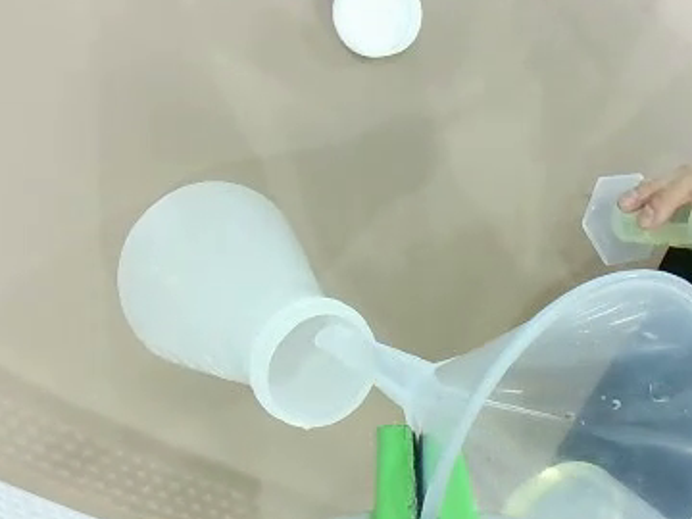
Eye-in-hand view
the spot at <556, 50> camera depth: 46 cm
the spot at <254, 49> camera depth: 38 cm
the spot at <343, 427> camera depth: 45 cm
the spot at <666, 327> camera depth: 15 cm
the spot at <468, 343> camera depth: 48 cm
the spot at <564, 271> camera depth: 50 cm
